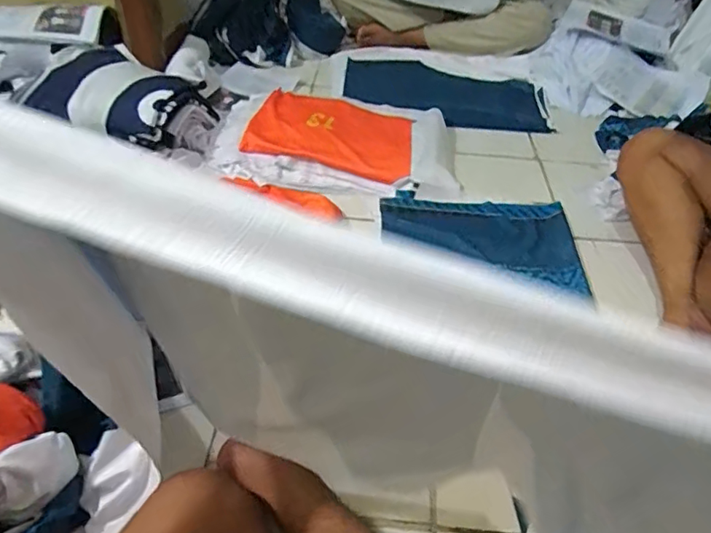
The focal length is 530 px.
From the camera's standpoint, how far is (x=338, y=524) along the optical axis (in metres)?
0.577

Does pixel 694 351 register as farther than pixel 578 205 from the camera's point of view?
No

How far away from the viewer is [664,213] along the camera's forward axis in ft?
3.240

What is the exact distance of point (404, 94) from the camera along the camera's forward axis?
1.636 metres

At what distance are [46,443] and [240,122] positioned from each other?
2.868 feet

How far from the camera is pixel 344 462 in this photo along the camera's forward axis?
0.629m

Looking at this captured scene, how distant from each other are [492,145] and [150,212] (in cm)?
119.6

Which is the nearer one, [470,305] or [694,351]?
[694,351]

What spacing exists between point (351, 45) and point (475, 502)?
1475mm

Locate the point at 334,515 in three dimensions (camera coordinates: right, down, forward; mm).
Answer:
(-23, 277, 583)

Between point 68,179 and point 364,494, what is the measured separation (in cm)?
51.0

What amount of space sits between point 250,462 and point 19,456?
9.71 inches

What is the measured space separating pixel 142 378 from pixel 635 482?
544mm

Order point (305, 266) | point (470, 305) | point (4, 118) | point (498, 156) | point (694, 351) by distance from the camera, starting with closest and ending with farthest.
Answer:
1. point (694, 351)
2. point (470, 305)
3. point (305, 266)
4. point (4, 118)
5. point (498, 156)

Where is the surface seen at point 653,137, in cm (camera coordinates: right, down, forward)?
(58.3, -25.3, 102.0)

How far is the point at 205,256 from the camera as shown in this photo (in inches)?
10.65

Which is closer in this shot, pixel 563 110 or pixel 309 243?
pixel 309 243

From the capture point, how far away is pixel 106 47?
51.67 inches

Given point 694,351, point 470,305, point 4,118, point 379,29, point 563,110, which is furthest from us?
point 379,29

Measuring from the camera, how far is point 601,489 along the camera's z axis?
517 mm

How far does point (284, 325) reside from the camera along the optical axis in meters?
0.515

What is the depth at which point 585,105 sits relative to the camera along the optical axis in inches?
59.88

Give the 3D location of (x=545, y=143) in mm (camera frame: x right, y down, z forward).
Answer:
(500, -325, 1376)
